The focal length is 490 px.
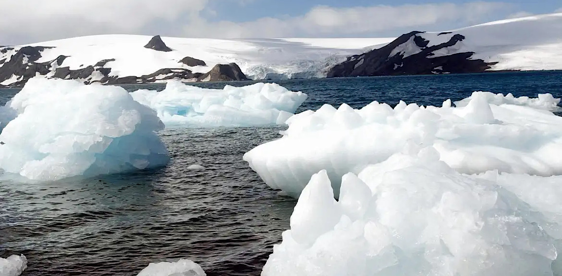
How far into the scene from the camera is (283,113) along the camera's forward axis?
2261cm

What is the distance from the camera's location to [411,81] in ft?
251

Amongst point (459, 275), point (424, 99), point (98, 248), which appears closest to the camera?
point (459, 275)

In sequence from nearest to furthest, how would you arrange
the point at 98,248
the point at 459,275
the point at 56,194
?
the point at 459,275
the point at 98,248
the point at 56,194

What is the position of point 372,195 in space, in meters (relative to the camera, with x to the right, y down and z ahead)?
(0.90, 0.57, 4.87)

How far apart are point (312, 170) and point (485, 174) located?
295cm

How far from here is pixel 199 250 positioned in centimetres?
654

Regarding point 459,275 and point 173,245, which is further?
point 173,245

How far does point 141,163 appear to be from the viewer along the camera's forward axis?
12.6 meters

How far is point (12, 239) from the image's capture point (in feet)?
23.6

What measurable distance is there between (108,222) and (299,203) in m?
4.50

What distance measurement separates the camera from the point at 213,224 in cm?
776

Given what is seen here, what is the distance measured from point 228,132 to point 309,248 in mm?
15640

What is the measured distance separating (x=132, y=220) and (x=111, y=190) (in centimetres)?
248

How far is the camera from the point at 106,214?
852 centimetres

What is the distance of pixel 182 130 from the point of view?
70.0 ft

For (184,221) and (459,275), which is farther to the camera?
(184,221)

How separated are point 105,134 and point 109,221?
4.06 metres

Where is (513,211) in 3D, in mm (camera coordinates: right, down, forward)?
(2017, 634, 4285)

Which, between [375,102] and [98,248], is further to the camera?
[375,102]

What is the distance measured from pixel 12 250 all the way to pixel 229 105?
18291 millimetres

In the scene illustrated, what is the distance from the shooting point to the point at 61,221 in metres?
8.05

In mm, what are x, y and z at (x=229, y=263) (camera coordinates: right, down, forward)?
(-617, 1518, 5988)
